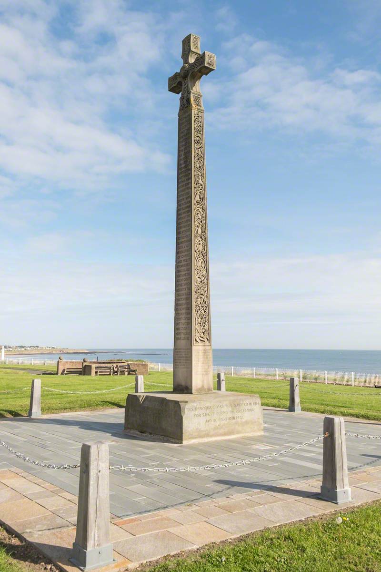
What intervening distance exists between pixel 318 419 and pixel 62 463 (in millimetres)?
8058

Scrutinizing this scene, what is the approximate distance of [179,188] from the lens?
1170 cm

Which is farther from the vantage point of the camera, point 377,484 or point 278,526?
point 377,484

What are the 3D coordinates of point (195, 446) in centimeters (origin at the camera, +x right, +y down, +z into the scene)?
(9, 322, 934)

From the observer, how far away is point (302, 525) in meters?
5.28

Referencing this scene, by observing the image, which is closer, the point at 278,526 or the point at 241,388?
the point at 278,526

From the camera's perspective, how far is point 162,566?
4.22 m

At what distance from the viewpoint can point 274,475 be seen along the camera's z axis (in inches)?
293

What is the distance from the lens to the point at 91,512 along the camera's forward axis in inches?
172

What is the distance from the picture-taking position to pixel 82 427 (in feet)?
38.1

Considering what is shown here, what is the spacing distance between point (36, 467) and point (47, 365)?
37.4m

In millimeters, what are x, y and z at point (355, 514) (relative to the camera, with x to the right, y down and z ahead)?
(1997, 2766, 5641)

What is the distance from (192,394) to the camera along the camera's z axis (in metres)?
10.6

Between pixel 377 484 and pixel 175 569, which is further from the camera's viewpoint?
pixel 377 484

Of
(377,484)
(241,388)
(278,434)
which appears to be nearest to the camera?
(377,484)

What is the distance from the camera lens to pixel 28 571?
4195 mm

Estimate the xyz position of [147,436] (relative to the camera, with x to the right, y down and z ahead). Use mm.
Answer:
(-950, 3322, 10242)

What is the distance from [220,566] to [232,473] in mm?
3349

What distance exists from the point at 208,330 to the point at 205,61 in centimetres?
658

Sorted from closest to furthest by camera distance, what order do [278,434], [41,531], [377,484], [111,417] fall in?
[41,531], [377,484], [278,434], [111,417]

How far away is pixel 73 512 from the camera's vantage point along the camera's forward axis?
5625 mm

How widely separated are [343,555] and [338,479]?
1697 mm

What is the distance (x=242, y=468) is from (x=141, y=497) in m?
2.26
